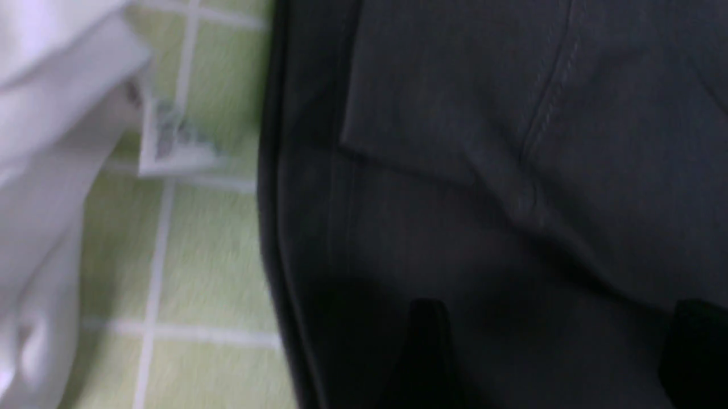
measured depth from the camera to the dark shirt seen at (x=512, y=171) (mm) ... 138
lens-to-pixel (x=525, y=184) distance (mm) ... 139
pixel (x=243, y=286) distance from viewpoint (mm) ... 133
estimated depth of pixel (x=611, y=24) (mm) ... 138
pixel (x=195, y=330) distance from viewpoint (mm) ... 132
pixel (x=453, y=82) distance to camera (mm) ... 133
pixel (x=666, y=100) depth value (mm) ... 143
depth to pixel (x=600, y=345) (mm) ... 150
